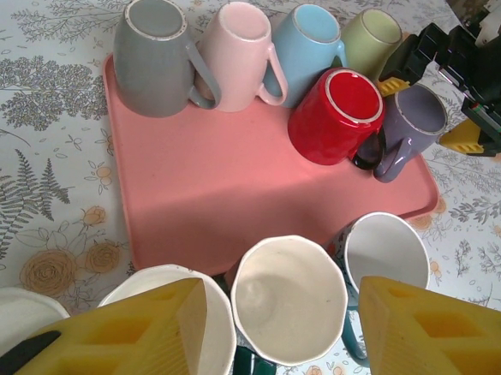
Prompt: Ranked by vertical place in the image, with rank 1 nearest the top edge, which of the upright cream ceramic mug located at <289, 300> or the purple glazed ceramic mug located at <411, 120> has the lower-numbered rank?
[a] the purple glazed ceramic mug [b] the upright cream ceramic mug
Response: [a]

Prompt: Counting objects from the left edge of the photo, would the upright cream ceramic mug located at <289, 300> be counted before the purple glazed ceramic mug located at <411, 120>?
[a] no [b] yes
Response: [b]

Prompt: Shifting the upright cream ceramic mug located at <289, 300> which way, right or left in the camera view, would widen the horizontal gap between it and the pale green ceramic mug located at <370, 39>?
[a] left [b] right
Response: [a]

